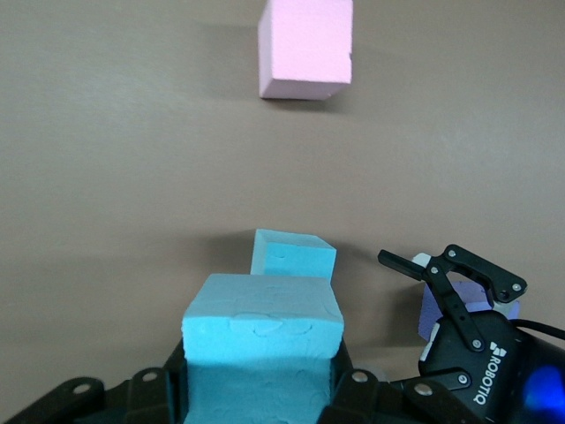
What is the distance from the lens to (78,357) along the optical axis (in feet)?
0.986

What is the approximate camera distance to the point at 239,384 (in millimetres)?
127

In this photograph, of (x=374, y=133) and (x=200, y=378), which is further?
(x=374, y=133)

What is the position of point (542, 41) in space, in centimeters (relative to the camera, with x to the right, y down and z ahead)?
(27.2, -18.4, 36.0)

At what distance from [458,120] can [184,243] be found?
0.300 metres

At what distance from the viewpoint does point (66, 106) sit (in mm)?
272

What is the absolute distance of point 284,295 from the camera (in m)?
0.146

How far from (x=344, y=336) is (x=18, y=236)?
1.019ft

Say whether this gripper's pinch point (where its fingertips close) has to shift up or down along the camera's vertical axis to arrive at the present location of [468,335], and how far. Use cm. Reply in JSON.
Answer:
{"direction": "down", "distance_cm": 2.2}

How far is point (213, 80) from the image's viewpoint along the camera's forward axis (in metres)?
0.294

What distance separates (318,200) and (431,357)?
0.532ft

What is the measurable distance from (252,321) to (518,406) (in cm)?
20.4

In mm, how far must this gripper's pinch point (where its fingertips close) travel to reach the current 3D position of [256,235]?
158

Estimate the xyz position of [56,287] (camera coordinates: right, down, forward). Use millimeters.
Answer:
(-195, 61, 289)

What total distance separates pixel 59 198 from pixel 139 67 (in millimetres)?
127

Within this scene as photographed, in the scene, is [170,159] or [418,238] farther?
[418,238]

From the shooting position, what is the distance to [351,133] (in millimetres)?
328

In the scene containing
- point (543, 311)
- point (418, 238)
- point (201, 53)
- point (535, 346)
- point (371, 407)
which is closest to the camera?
point (371, 407)

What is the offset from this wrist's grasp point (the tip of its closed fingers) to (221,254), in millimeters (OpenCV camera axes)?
(-49, -26, 152)

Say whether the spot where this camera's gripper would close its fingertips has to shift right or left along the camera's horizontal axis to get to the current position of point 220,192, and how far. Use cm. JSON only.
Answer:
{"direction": "left", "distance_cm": 4.8}

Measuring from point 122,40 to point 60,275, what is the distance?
202 millimetres

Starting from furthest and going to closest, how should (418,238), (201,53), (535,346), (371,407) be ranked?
1. (418,238)
2. (201,53)
3. (535,346)
4. (371,407)

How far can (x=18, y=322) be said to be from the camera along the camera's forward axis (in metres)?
0.286

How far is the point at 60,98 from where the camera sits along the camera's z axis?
0.271m

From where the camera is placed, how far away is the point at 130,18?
0.899ft

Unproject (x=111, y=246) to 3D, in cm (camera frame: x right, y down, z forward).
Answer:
(-15.0, 2.7, 29.4)

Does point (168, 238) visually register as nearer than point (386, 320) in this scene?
Yes
